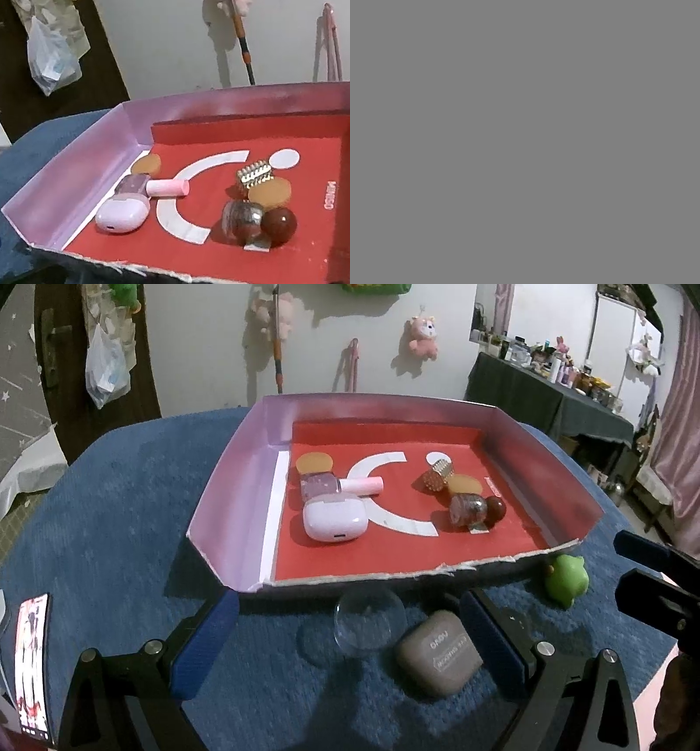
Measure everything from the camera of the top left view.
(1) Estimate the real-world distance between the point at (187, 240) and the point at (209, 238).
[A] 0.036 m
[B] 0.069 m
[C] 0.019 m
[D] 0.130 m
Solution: C
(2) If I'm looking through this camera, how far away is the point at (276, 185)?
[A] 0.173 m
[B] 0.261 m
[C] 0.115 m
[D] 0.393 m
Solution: B
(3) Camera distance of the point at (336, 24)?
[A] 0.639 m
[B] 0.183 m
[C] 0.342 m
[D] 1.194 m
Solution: D
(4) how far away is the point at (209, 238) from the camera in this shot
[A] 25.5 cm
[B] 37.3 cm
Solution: A
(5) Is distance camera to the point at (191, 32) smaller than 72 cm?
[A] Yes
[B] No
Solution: B
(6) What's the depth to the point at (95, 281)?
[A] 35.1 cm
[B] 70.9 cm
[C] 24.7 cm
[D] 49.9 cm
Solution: C
